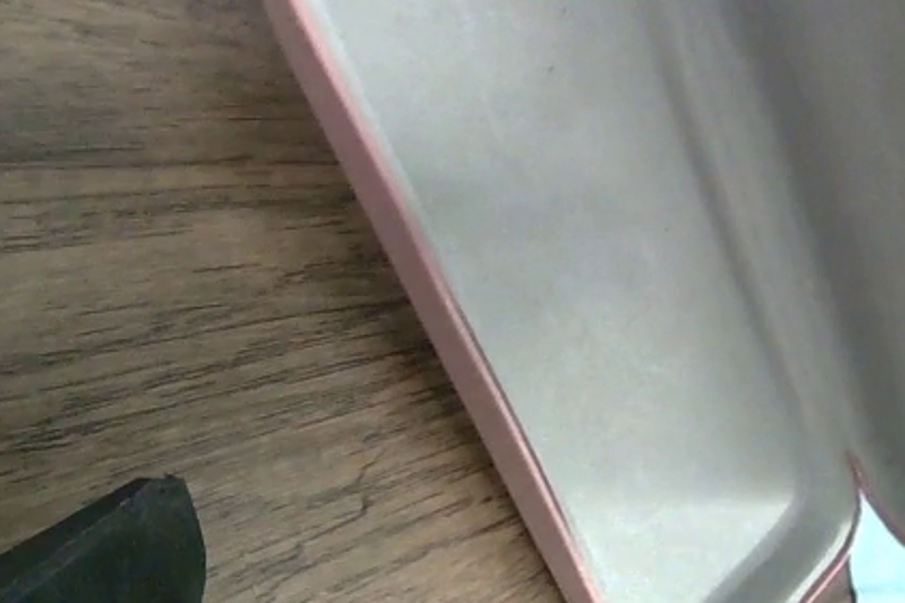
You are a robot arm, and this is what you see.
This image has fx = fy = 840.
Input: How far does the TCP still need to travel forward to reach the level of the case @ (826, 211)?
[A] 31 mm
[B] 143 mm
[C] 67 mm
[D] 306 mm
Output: [C]
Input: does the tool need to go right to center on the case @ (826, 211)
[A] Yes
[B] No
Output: [A]
